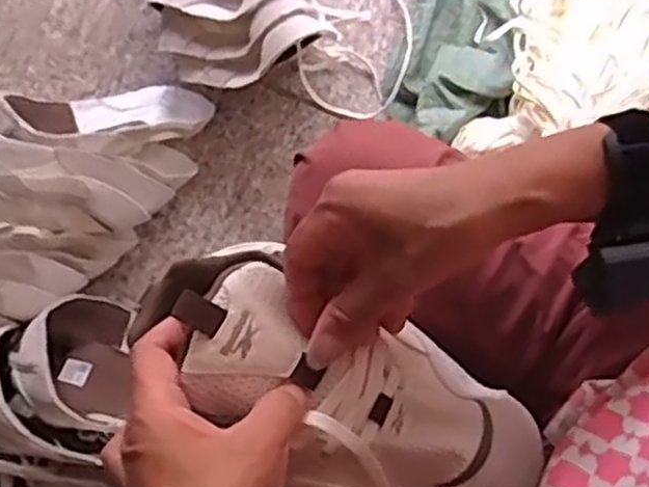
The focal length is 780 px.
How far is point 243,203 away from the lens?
935 millimetres

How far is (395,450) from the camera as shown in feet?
1.382

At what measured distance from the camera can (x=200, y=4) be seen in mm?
848

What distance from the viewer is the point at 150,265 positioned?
3.022ft

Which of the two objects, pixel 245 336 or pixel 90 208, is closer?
pixel 245 336

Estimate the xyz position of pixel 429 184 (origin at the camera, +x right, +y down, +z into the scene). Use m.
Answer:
(0.050, -0.028, 0.369)

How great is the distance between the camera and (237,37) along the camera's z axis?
2.784 ft

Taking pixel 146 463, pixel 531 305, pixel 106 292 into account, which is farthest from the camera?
pixel 106 292

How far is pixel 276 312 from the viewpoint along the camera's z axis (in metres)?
0.408

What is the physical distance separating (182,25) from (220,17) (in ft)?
0.169

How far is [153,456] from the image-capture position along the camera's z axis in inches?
13.94

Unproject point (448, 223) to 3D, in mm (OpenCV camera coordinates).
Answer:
(57, -9, 357)

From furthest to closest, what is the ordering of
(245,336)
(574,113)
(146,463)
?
(574,113) > (245,336) > (146,463)

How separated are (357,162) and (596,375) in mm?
196

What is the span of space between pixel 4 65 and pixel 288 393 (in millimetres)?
777

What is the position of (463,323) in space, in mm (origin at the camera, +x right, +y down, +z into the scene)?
(85, 49, 471)

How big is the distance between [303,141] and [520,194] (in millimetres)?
620

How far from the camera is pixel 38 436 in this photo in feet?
2.634

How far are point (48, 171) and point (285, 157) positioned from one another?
0.264 m

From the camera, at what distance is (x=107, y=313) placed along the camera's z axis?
0.891m

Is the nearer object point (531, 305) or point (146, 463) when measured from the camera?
point (146, 463)

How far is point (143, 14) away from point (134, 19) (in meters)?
0.014

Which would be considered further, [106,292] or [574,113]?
[106,292]
